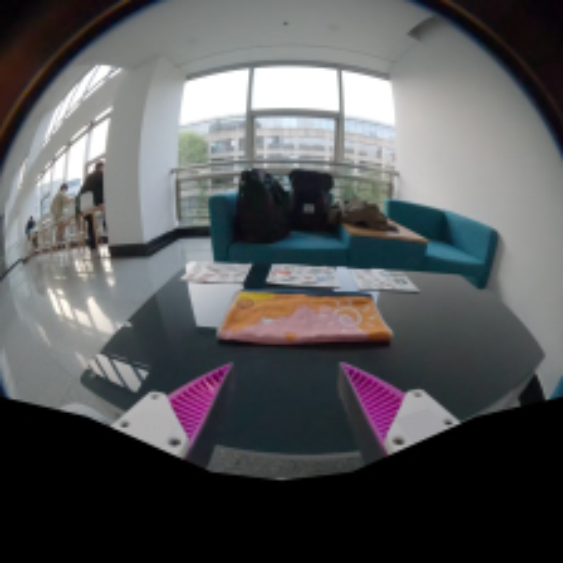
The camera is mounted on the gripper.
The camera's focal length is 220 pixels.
- Give me the range from the camera to the point at (312, 182). Give it in metres. A rough figure will do. Digits only.
= 1.3
- I'd like to know which is nearer the camera: the point at (172, 235) or the point at (358, 287).
= point at (358, 287)
- How far off is the point at (131, 212) from whoever took this picture? Give it in metres. A rough figure will do. Digits only.
= 2.1
